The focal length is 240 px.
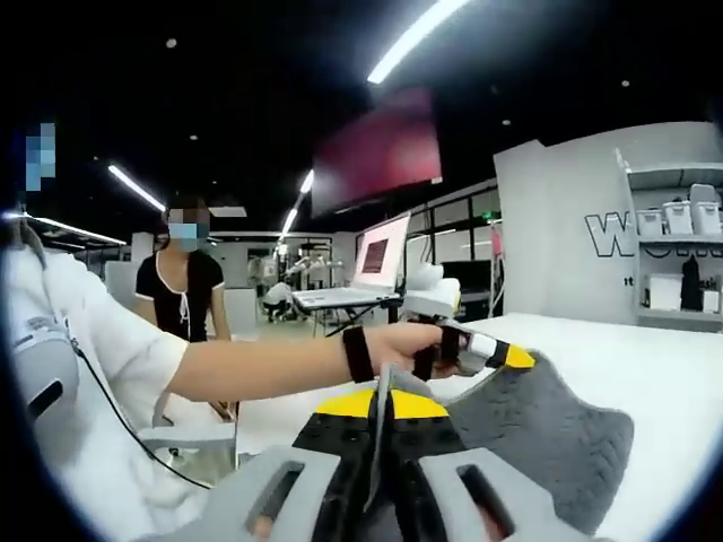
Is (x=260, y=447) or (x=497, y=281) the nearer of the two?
(x=260, y=447)

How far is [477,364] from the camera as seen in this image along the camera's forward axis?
25.1 cm

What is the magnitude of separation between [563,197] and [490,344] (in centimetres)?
282.1

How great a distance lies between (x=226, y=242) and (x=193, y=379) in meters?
6.40

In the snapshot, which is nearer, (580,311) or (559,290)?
(580,311)

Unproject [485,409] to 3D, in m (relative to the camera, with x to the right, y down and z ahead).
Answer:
(0.110, 0.127, 0.196)

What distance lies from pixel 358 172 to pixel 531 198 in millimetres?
2486

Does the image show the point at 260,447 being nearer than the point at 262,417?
Yes

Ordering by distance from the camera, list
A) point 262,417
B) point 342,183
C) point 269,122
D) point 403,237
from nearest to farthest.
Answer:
point 262,417
point 403,237
point 342,183
point 269,122

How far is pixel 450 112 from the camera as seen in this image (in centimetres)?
199.6

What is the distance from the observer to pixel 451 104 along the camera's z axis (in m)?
1.87

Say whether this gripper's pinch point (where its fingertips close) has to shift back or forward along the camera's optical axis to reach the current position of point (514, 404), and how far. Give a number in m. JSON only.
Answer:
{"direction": "forward", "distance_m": 0.060}

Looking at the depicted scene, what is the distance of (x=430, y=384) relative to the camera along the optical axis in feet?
1.21

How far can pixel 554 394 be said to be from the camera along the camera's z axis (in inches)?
7.01

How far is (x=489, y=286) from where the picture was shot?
112.54 inches

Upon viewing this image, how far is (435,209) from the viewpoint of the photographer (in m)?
4.72

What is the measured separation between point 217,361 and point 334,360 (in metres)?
0.14

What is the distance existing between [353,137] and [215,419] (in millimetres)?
1041

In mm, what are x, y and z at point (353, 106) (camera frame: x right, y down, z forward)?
(-233, -1885, 2049)

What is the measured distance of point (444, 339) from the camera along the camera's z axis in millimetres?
264

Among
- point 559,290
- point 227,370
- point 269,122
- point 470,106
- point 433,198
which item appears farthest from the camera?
point 433,198

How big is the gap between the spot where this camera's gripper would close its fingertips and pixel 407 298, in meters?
0.18

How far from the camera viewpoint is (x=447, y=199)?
14.233ft

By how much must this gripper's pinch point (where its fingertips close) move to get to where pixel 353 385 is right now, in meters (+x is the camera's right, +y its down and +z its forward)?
(-0.048, 0.119, 0.250)

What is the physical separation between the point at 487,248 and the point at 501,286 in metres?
1.26

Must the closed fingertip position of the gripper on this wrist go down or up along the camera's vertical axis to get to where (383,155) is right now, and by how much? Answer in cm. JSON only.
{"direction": "up", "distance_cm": 44.1}

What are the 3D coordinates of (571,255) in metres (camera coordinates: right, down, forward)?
(2.130, -0.291, 1.941)
